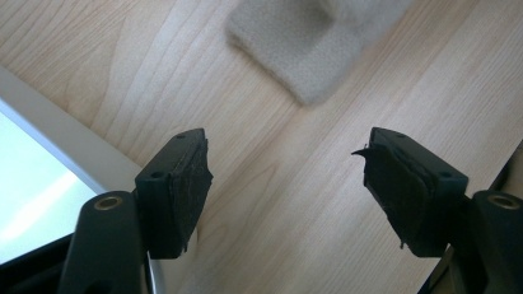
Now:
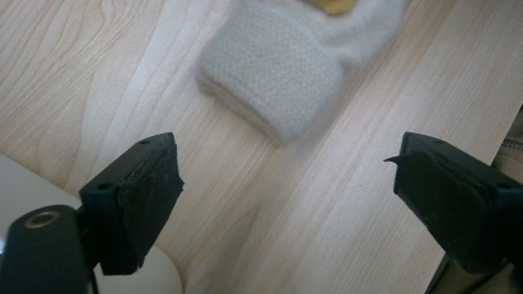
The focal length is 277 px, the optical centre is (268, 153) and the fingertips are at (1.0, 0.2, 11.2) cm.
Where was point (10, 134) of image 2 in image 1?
[42, 71]
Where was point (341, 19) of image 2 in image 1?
out of view
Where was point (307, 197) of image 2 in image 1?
[326, 160]
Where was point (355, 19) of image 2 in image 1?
out of view
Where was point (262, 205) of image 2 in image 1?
[281, 163]
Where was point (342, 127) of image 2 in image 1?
[368, 94]
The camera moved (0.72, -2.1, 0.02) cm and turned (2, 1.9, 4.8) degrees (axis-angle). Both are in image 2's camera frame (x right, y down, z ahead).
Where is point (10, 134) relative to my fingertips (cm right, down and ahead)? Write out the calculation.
Same point in image 1: (42, 71)
Lens distortion: small
Without the rotation = (42, 71) rotated by (-2, -1.9, -4.8) degrees = (22, 99)
Disparity in y = 99 - 134 = -35 px
Pixels from centre = 99 - 153 = -54 px
Depth = (focal length × move down - pixels from centre × move ahead) / disparity = (277 × (-2.1) - (-54) × 0.02) / (-35) = (-581.7 - (-1.08)) / (-35) = -580.62 / (-35) = 16.6 cm
Right of the camera = (x - centre x) × depth / focal length = (10 - 268) × 16.6 / 277 = -15.5 cm
Down from the camera = (y - centre y) × depth / focal length = (134 - 153) × 16.6 / 277 = -1.1 cm
Offset = (right, down, depth) - fingertips = (-15.5, -1.1, 16.6) - (1.0, 0.2, 11.2) = (-16.5, -1.3, 5.4) cm
Is that point where the fingertips would close? no
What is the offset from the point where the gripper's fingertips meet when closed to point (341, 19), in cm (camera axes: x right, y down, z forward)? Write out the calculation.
Same point in image 1: out of view, so can't triangulate
Depth by eye ≈ 14.8 cm
Right of the camera = (x - centre x) × depth / focal length = (341 - 268) × 14.8 / 277 = 3.9 cm
Down from the camera = (y - centre y) × depth / focal length = (19 - 153) × 14.8 / 277 = -7.2 cm
Offset = (right, down, depth) - fingertips = (3.9, -7.2, 14.8) - (1.0, 0.2, 11.2) = (2.9, -7.4, 3.6) cm
Is that point where the fingertips would close? no
